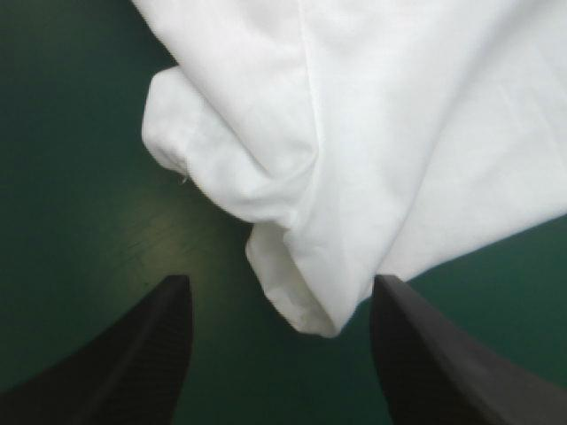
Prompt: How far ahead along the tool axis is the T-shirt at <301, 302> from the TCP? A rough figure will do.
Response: Approximately 2 in

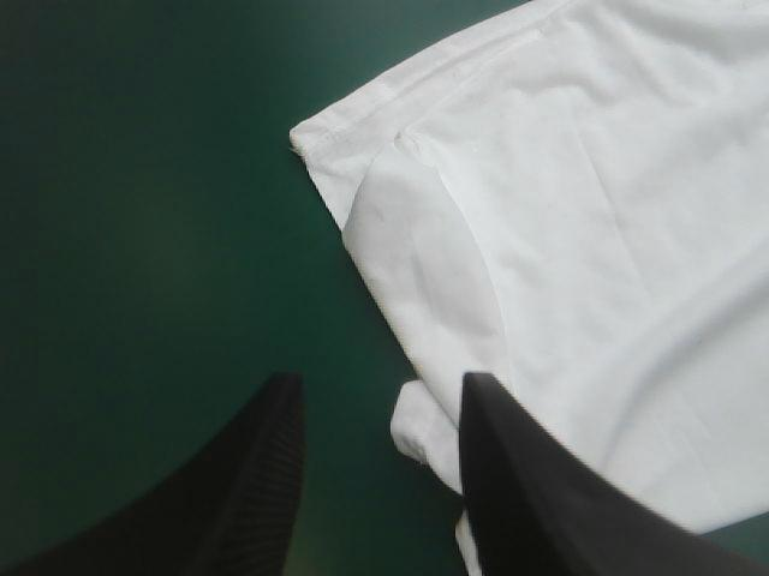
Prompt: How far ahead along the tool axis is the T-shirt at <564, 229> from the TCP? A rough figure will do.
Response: Approximately 9 in

